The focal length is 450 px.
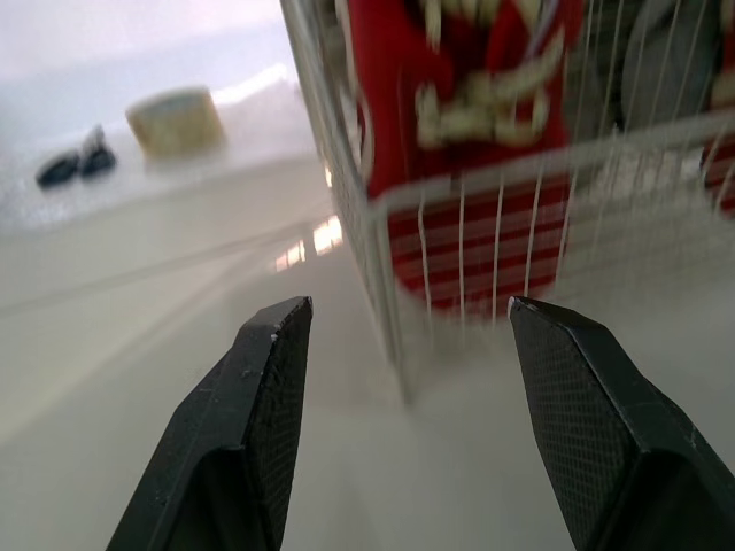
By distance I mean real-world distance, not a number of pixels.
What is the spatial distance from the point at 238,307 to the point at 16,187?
1.430 ft

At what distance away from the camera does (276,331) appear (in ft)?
0.248

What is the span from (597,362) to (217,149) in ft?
1.720

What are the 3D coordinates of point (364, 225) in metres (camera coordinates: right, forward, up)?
(-0.002, 0.134, 0.014)

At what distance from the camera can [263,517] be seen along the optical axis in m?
0.065

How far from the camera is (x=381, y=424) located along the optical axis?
0.645 feet

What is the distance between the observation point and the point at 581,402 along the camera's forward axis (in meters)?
0.069

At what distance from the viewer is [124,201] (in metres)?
0.452

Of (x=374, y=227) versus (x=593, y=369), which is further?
(x=374, y=227)

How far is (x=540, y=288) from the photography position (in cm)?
18.3

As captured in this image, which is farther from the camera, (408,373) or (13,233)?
(13,233)

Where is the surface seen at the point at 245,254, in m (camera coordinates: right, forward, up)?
(-0.093, 0.340, 0.015)

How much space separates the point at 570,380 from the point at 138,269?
0.345 meters

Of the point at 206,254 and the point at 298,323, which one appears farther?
the point at 206,254

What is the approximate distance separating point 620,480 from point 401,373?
0.129 m

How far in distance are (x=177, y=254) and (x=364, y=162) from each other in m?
0.264

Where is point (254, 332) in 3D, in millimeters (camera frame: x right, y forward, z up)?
(-19, 76, -10)

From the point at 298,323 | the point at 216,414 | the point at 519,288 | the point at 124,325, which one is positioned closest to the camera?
the point at 216,414

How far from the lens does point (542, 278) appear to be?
17.8 centimetres

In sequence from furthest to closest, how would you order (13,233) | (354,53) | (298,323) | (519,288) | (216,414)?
(13,233) > (519,288) > (354,53) > (298,323) > (216,414)

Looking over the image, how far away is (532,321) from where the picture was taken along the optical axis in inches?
3.55

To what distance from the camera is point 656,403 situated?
2.45 inches

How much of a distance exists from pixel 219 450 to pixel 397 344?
11.6cm
